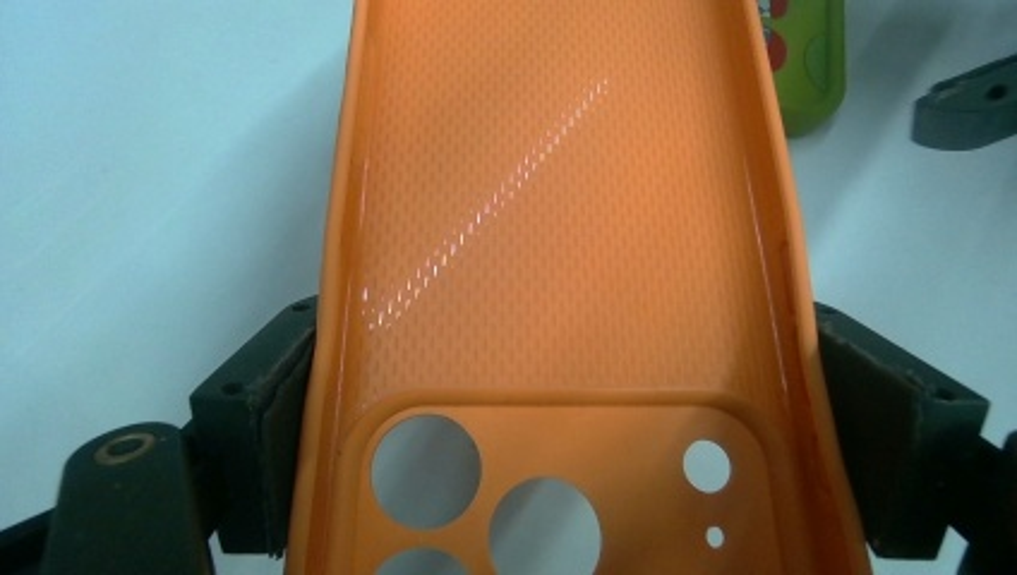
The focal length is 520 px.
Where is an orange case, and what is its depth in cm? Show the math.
Pixel: (567, 298)
Opposite edges: (322, 286), (807, 286)
Apparent size = 807 − 322 = 485 px
Actual size ≈ 7.9 cm
Depth = focal length × actual size / apparent size = 520 × 7.9 / 485 = 8.5 cm
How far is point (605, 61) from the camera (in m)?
0.112
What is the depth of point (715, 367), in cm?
8.5
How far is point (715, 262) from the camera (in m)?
0.093
